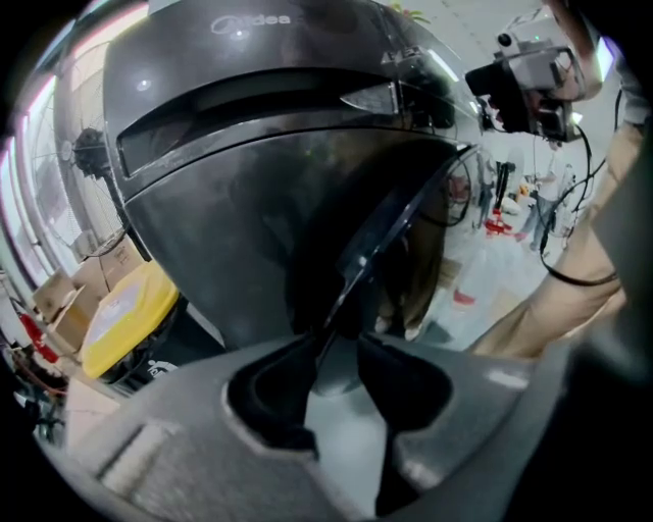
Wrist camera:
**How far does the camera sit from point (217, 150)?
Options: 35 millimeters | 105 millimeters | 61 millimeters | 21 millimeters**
61 millimeters

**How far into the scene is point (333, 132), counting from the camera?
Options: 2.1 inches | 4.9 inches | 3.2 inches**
3.2 inches

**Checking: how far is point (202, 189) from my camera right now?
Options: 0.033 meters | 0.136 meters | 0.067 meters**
0.067 meters

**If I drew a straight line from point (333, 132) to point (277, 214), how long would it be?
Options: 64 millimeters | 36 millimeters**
64 millimeters

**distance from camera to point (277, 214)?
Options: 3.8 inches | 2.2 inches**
3.8 inches

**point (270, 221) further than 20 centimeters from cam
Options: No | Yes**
No

